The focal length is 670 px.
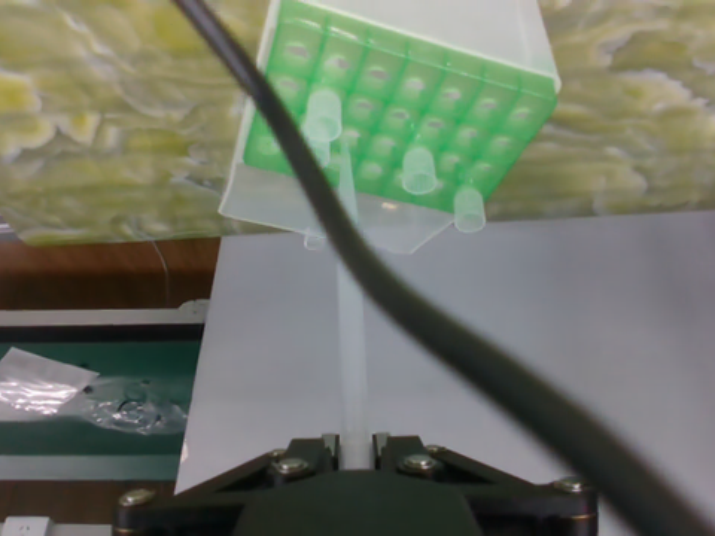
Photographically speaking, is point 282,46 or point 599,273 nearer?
point 282,46

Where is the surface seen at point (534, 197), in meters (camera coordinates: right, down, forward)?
(0.141, -0.056, 0.535)

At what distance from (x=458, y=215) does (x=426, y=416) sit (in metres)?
0.348

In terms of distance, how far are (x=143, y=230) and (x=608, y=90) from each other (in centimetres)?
37.7

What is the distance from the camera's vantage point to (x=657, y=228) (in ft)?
2.328

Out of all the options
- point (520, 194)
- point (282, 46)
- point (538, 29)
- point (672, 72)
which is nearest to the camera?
point (282, 46)

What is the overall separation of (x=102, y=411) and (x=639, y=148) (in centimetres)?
90.8

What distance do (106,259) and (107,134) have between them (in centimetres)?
152.3

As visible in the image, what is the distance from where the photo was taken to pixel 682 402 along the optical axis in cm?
62.1

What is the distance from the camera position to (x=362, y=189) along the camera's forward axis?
0.327 metres

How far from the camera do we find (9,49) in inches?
16.52

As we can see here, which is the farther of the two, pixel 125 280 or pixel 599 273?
pixel 125 280

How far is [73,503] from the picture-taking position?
4.650 ft

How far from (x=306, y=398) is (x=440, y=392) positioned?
0.421 ft

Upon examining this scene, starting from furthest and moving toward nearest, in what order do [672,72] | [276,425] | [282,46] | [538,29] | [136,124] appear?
[276,425] → [136,124] → [672,72] → [538,29] → [282,46]

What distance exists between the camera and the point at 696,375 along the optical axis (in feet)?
2.075

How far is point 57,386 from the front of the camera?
39.92 inches

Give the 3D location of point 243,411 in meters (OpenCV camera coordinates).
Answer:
(-0.103, 0.130, 0.611)

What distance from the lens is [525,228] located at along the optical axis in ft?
2.340

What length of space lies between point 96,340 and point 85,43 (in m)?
0.596

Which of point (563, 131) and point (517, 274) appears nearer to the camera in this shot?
point (563, 131)

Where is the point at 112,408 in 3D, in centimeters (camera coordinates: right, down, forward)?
(-38.5, 22.1, 107.2)

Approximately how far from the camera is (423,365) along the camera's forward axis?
2.158ft
